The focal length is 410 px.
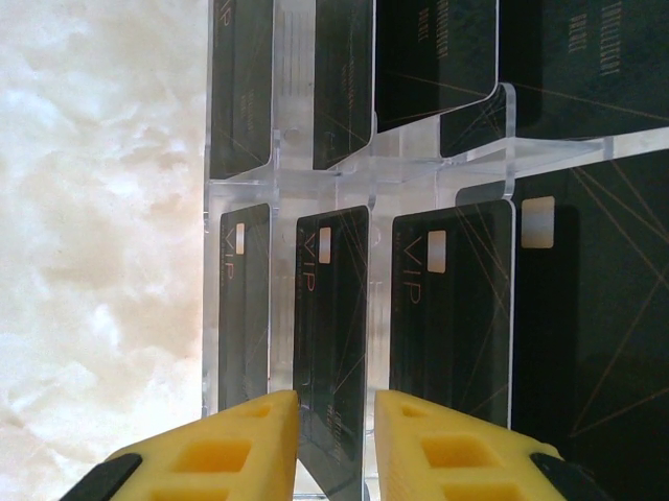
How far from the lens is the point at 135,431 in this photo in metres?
0.169

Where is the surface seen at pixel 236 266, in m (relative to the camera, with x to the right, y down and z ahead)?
(-0.037, 0.004, 0.155)

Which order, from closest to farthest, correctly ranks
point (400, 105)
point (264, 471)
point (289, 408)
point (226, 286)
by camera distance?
point (264, 471)
point (289, 408)
point (400, 105)
point (226, 286)

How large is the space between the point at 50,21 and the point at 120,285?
0.363 ft

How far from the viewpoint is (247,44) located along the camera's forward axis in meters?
0.146

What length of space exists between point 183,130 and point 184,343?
0.089 meters

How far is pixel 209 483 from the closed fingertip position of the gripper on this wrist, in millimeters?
40

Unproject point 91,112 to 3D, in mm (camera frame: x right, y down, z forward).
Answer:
(-100, -59, 167)

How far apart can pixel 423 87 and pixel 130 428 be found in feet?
0.559

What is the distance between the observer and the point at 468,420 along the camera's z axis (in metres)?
0.074

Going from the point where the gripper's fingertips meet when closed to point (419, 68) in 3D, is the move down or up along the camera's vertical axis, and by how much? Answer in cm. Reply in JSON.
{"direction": "up", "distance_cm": 8.4}

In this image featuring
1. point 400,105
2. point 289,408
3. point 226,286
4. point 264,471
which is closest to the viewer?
point 264,471

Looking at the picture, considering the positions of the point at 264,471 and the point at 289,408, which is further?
the point at 289,408

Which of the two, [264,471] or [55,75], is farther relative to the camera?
[55,75]

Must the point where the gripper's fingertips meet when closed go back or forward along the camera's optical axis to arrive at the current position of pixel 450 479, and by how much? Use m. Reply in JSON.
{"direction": "back", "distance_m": 0.035}

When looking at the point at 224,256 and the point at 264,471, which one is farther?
the point at 224,256

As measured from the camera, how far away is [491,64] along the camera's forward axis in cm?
9.2

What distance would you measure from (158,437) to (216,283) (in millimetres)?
107

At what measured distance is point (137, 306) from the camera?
0.169 m

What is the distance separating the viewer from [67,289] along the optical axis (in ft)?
0.544

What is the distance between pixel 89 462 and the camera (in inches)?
6.59

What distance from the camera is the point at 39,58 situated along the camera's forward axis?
0.164 metres

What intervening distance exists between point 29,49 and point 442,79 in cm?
16.6

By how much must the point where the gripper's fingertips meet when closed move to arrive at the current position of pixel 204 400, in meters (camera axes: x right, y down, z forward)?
(-0.055, 0.026, 0.078)

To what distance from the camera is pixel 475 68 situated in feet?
0.313

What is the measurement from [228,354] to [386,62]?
120 mm

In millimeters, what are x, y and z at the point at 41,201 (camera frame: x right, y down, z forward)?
(-119, -21, 165)
